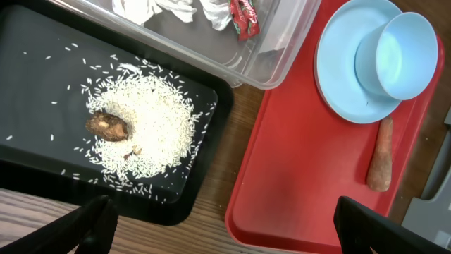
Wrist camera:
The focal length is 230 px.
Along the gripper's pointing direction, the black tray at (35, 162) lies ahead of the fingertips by 143 millimetres.
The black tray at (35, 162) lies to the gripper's left.
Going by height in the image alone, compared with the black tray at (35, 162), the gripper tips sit lower.
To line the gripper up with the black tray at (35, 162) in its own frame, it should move 217 millimetres to the left and 77 millimetres down.
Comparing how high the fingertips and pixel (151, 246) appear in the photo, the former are higher.
